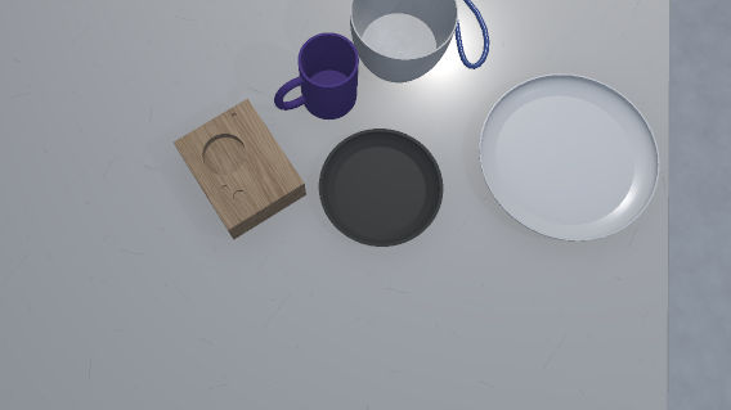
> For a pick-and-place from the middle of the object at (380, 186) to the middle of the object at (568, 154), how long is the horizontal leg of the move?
0.217 m
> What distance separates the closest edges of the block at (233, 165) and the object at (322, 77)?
0.022 m
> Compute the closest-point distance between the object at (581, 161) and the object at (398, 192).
0.046 m
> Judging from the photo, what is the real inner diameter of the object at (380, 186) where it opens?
0.134 m
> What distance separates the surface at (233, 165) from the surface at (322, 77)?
0.160 m
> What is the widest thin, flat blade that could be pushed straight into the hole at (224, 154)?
0.049 m
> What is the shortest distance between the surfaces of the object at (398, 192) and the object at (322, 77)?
0.031 m
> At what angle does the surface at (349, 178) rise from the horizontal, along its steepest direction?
0 deg
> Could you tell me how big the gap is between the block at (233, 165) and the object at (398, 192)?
0.015 m
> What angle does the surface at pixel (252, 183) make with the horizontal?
0 deg
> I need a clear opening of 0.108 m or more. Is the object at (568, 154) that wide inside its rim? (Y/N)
Y
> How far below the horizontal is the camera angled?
74 deg
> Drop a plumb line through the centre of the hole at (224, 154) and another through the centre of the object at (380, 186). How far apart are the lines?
0.179 m
